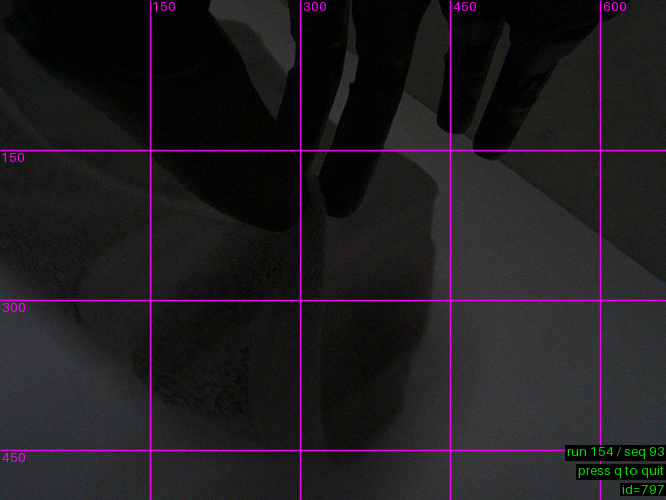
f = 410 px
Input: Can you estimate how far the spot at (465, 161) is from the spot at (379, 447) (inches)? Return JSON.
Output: {"value_in": 17.6}
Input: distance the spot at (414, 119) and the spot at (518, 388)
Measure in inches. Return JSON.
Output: {"value_in": 17.4}
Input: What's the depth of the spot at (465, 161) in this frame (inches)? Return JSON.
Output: {"value_in": 24.4}
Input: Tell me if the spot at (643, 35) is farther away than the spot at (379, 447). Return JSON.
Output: {"value": true}
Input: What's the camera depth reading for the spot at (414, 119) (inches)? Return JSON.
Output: {"value_in": 26.1}
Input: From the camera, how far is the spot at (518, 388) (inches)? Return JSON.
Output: {"value_in": 15.1}
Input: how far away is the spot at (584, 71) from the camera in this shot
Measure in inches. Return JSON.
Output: {"value_in": 22.4}
